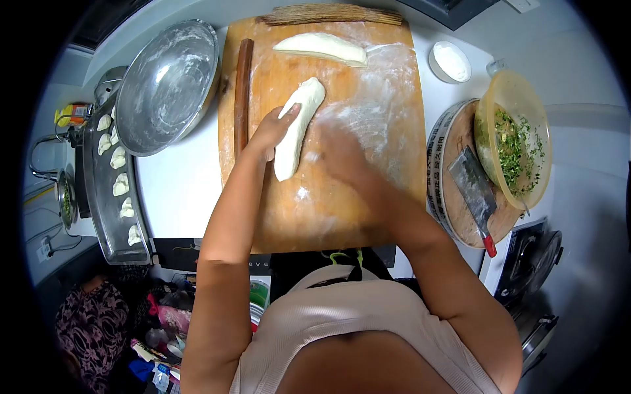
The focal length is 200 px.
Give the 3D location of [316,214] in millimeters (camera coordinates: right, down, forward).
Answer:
(-38, 20, 465)

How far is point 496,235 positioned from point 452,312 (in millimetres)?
480

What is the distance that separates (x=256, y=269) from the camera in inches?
52.57

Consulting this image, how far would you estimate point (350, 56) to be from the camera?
1.173 ft

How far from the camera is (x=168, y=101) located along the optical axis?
0.366m

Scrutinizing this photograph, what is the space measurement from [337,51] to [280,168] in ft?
0.951

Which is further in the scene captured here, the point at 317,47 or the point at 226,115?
the point at 226,115

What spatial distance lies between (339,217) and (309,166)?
0.444ft

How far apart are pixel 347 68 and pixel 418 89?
18.5 cm

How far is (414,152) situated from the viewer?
0.457 meters

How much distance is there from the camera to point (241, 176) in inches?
12.01

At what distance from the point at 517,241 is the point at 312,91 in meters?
0.993

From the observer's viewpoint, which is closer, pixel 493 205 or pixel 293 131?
pixel 293 131

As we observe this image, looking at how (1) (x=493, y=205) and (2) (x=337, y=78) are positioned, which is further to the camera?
(1) (x=493, y=205)

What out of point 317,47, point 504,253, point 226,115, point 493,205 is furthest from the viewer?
point 504,253

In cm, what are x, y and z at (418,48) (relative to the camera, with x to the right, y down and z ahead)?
(24.5, -45.2, 41.3)

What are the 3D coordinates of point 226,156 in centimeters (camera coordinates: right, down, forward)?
(-24.5, -11.3, 41.2)

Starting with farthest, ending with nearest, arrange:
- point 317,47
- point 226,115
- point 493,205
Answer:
point 493,205 → point 226,115 → point 317,47

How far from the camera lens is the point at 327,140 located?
0.410 meters

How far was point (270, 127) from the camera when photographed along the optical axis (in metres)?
0.323

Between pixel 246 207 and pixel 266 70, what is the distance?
32.6cm

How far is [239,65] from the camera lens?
0.346 m

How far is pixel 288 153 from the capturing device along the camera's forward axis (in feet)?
1.203
